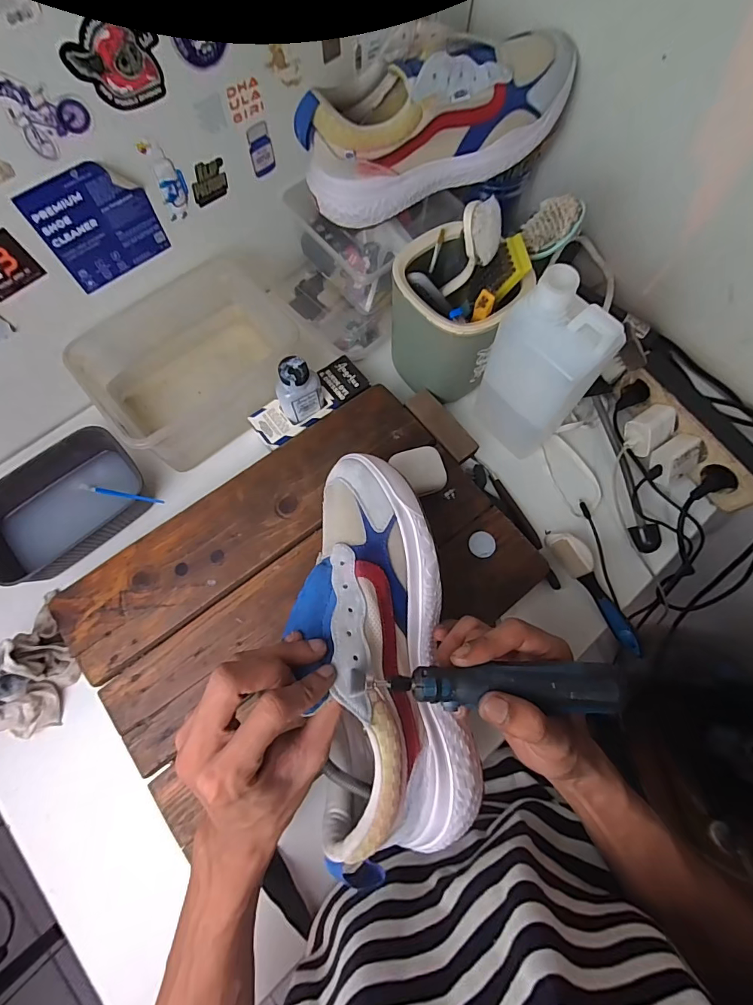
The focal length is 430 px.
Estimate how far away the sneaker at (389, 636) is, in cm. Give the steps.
Edges: (355, 452), (415, 852)
Actual size across the view: about 29.7 cm
Apparent size = sqrt((415 - 355)^2 + (852 - 452)^2) = 404 px
Depth = focal length * actual size / apparent size = 430 * 29.7 / 404 = 31.6 cm
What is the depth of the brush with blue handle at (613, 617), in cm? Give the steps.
Edges: (550, 533), (639, 656)
Actual size across the view: about 16.0 cm
Apparent size = sqrt((639 - 550)^2 + (656 - 533)^2) = 152 px
Depth = focal length * actual size / apparent size = 430 * 16.0 / 152 = 45.3 cm
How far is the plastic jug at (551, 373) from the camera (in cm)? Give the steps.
Edges: (598, 305), (493, 436)
Actual size across the view: about 16.6 cm
Apparent size = sqrt((598 - 493)^2 + (436 - 305)^2) = 168 px
Depth = focal length * actual size / apparent size = 430 * 16.6 / 168 = 42.5 cm
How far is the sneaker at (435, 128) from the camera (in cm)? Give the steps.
Edges: (309, 162), (578, 58)
Actual size across the view: about 29.5 cm
Apparent size = sqrt((578 - 309)^2 + (162 - 58)^2) = 288 px
Depth = focal length * actual size / apparent size = 430 * 29.5 / 288 = 44.0 cm
